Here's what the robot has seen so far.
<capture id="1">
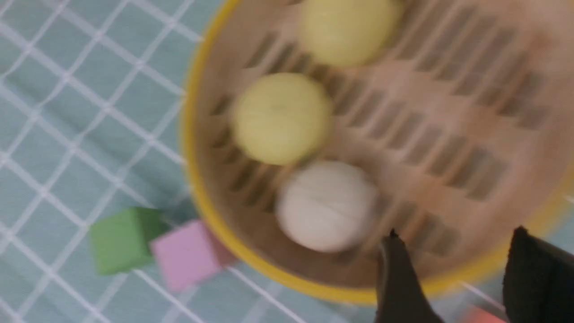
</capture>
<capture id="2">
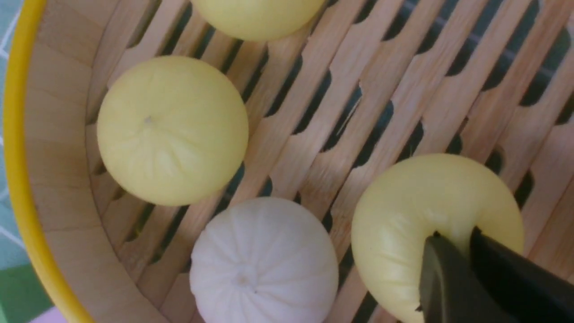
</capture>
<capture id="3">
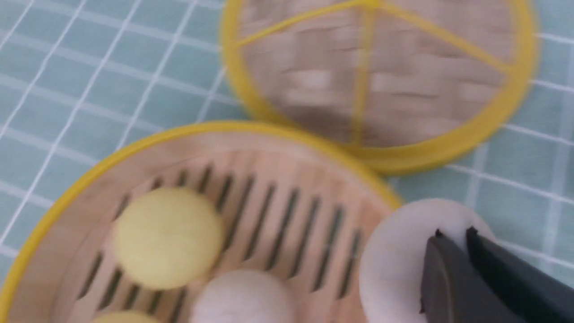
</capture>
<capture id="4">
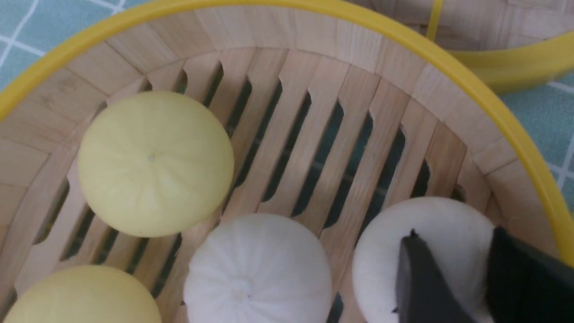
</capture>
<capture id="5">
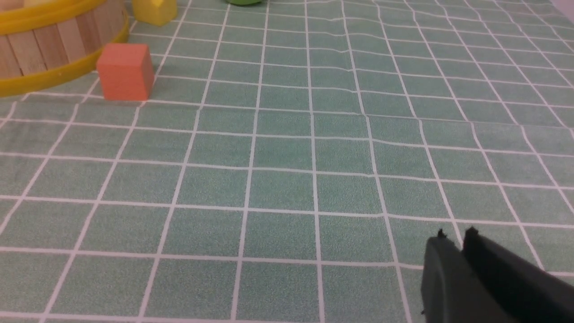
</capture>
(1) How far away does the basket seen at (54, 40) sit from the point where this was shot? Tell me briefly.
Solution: Close to 34 cm.
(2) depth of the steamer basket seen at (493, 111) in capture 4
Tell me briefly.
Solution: 14 cm.
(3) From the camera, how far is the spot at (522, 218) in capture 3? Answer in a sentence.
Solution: I'd say 25 cm.
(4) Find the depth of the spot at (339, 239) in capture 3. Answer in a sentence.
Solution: The depth is 24 cm.
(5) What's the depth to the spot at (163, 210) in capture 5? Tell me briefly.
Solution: Roughly 28 cm.
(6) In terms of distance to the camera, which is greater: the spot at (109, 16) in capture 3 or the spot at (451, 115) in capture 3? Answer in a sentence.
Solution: It's the spot at (109, 16) in capture 3.
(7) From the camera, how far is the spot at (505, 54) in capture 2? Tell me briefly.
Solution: Looks like 16 cm.
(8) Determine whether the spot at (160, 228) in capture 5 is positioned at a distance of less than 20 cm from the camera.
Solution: No
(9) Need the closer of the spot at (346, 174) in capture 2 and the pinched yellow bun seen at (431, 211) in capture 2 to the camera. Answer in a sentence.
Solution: That's the pinched yellow bun seen at (431, 211) in capture 2.
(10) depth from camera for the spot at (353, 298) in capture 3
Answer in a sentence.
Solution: The depth is 23 cm.
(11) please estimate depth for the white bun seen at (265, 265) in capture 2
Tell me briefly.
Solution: Around 13 cm.
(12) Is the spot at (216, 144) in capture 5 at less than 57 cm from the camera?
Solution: Yes
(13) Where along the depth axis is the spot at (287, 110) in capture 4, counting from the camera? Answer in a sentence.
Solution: It's roughly 18 cm from the lens.
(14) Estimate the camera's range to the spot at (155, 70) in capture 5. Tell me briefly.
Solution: Maybe 40 cm.
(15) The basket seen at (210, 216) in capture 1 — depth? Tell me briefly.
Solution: 23 cm.
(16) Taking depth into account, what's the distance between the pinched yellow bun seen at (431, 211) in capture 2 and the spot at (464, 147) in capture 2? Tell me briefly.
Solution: Somewhere around 6 cm.
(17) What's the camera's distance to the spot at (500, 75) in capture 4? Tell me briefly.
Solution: Around 17 cm.
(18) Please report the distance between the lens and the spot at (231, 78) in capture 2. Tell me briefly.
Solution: Around 18 cm.
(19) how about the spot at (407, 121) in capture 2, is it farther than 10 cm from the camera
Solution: Yes
